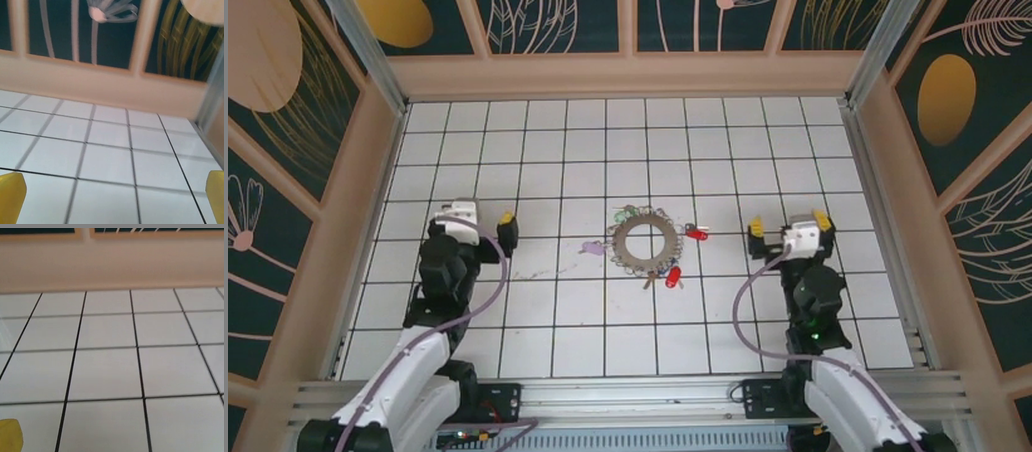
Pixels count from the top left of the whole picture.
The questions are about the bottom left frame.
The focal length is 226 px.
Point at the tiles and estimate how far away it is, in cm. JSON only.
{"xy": [170, 370], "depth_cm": 32.4}
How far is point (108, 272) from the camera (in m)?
0.53
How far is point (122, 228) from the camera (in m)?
0.47
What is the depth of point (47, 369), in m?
0.33
